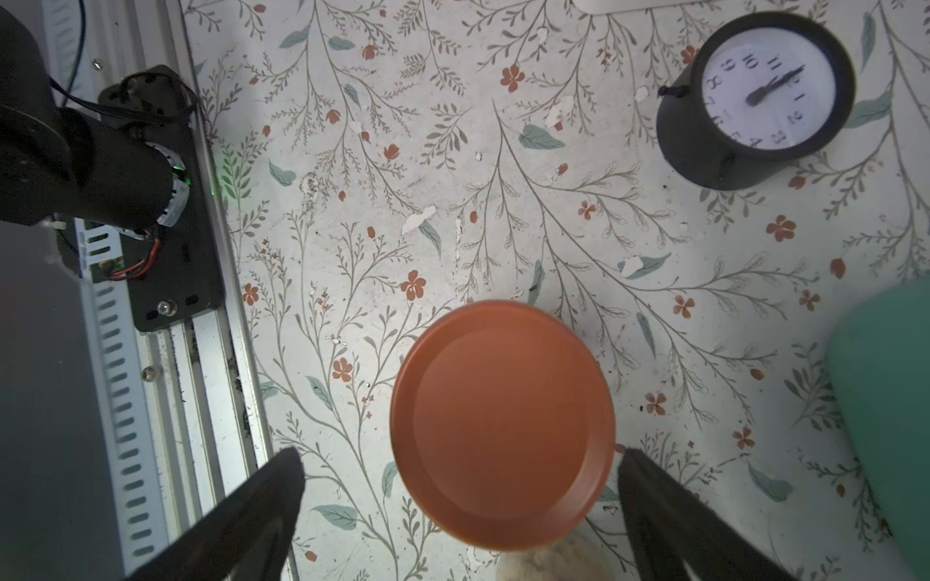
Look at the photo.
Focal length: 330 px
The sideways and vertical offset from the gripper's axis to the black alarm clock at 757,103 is 18 cm to the right and 9 cm up.
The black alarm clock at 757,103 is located 26 cm from the end effector's fingertips.
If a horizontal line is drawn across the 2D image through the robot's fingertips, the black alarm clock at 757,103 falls above it.
